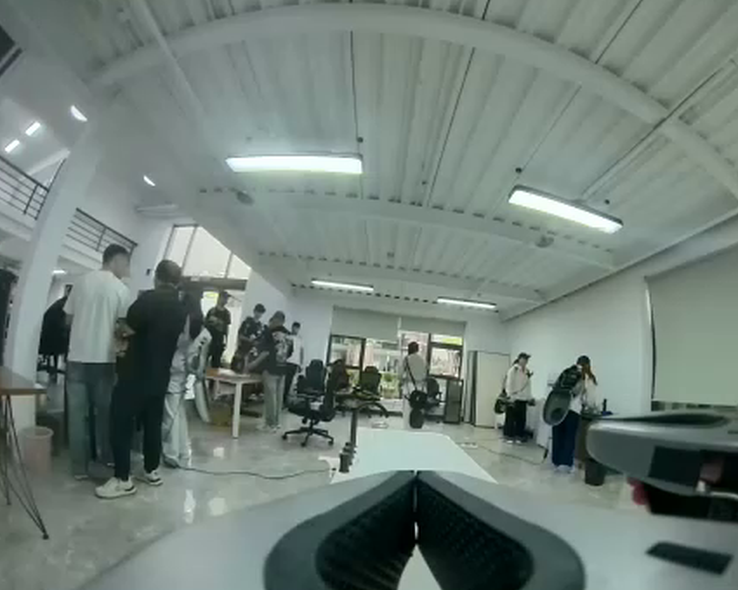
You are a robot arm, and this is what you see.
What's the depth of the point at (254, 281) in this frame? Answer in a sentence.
The camera's distance to the point at (254, 281) comes out to 6.03 m.

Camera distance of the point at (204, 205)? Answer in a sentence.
From the viewpoint of this photo, the point at (204, 205) is 3.31 m away.

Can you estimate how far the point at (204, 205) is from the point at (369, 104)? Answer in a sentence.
The segment joining the point at (369, 104) and the point at (204, 205) has a length of 2.61 m.

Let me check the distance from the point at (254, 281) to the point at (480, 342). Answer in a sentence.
A straight line from the point at (254, 281) to the point at (480, 342) would be 5.26 m long.

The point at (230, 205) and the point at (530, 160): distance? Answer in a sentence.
The Euclidean distance from the point at (230, 205) to the point at (530, 160) measures 3.55 m.

